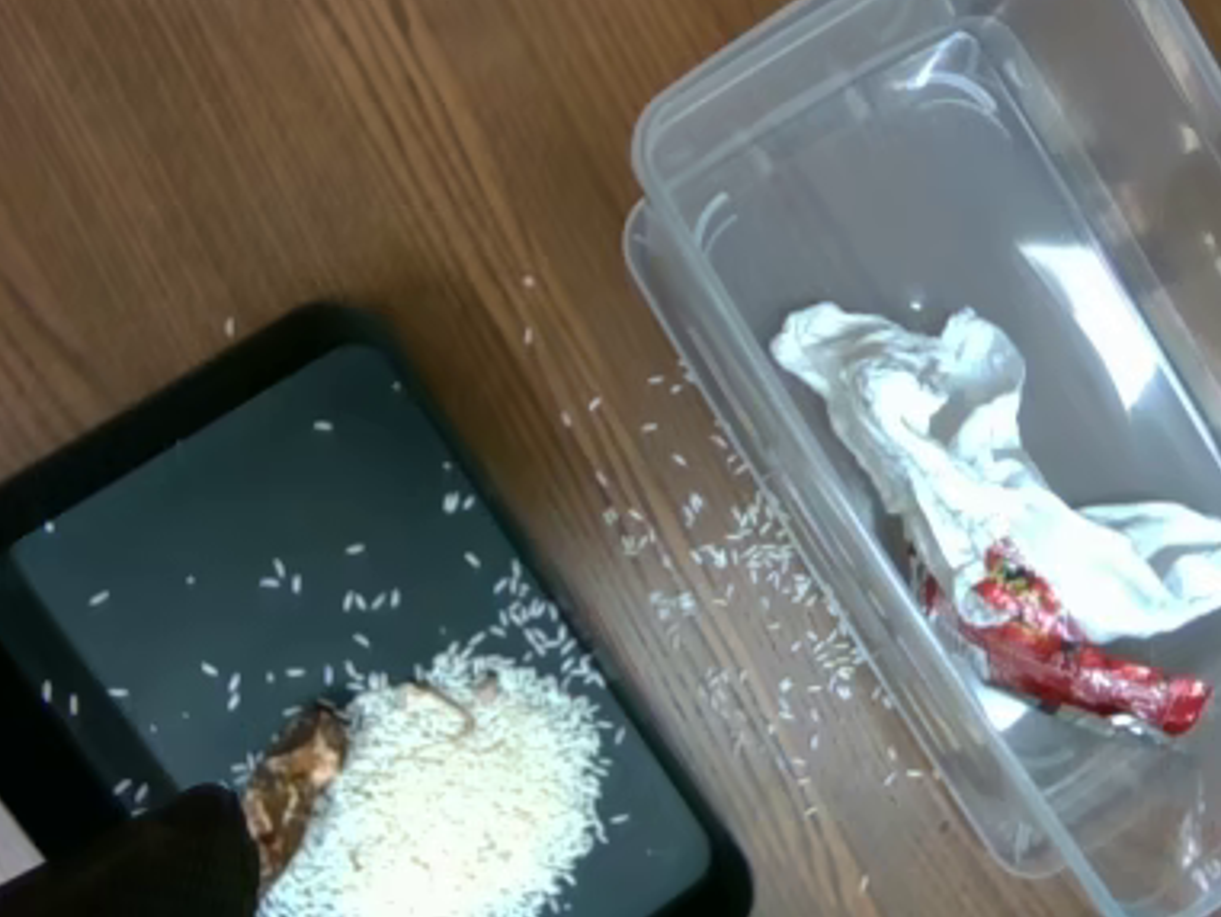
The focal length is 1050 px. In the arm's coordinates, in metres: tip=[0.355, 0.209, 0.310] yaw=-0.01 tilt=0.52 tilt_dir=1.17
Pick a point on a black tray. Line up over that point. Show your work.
Black tray: at (81, 588)
Spot straight below the gripper: (579, 578)
Gap right in the picture ≈ -0.176 m
Gap up in the picture ≈ -0.004 m
Picture right, in the arm's axes = (cos(yaw), sin(yaw)) = (cos(-0.01), sin(-0.01)) = (1.000, -0.010)
Picture up, in the arm's axes = (-sin(yaw), cos(yaw)) = (0.010, 1.000)
Move = gap right * picture right + gap up * picture up = -0.176 * (1.000, -0.010) + (-0.004) * (0.010, 1.000) = (-0.176, -0.002) m
New position = tip + move = (0.355, 0.209) + (-0.176, -0.002) = (0.179, 0.207) m
Distance to move = sqrt((-0.176)^2 + (-0.002)^2) = 0.176 m
Lined up already (within 0.02 m)? 0.176 >= 0.02, so no
